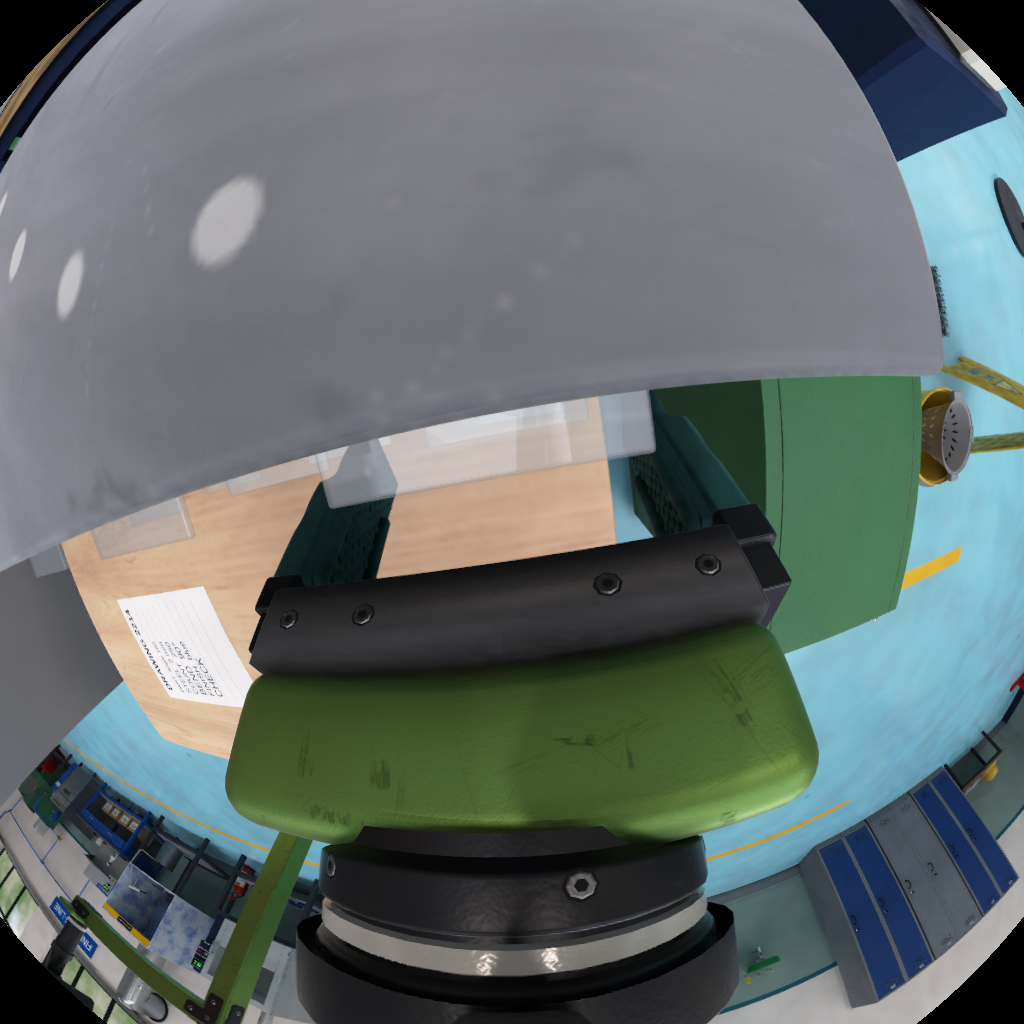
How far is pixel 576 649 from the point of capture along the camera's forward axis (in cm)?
5.5

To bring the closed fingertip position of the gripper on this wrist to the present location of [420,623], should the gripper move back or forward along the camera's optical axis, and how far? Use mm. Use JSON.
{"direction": "back", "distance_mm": 88}

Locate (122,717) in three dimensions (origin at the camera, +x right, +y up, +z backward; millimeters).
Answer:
(-2931, -1546, -1607)

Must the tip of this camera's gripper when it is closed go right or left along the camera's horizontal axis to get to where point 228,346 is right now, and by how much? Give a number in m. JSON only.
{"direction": "left", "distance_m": 0.024}

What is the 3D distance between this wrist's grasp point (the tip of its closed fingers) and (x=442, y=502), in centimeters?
20.7

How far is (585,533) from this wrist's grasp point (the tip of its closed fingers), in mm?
219

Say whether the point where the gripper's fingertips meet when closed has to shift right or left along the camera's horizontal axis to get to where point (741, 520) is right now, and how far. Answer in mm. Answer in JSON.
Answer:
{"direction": "right", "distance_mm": 54}

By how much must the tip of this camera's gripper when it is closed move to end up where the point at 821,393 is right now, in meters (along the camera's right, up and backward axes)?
(0.316, 0.090, -0.147)

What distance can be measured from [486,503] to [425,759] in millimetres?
306

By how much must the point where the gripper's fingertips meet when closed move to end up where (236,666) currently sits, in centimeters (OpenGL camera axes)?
(-38.7, -24.9, -28.3)

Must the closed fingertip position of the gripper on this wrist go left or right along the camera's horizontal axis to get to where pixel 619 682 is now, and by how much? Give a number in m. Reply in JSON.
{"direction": "right", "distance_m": 0.019}

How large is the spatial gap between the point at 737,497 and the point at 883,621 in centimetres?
184.9

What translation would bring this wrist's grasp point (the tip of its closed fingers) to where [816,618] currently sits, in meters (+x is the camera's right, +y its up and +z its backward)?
(0.381, -0.162, -0.222)

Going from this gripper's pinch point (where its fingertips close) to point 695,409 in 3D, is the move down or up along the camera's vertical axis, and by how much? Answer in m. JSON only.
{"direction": "up", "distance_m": 0.107}

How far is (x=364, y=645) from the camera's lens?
0.061 meters

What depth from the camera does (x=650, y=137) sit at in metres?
0.023

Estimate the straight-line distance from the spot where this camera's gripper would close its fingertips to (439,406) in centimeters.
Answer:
12.0

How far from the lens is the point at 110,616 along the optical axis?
17.43 inches

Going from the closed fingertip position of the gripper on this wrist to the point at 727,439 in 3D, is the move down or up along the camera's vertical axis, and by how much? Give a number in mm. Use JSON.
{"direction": "up", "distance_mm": 53}

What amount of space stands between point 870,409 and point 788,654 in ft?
3.924
